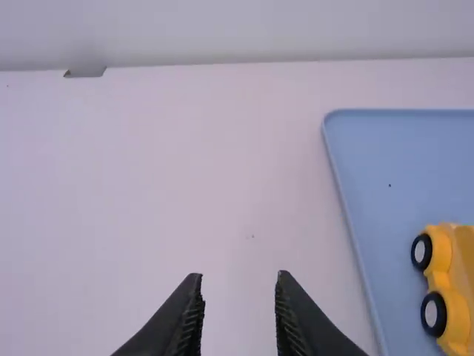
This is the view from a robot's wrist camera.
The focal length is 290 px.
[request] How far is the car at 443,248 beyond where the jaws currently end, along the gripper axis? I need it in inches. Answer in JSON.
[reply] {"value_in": 3.8}
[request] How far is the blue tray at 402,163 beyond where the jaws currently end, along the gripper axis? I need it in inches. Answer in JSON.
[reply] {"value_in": 9.0}
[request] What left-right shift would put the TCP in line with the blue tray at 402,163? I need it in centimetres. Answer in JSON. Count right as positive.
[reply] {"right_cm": 18.2}
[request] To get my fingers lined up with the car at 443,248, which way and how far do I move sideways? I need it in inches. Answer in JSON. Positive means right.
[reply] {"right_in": 5.8}
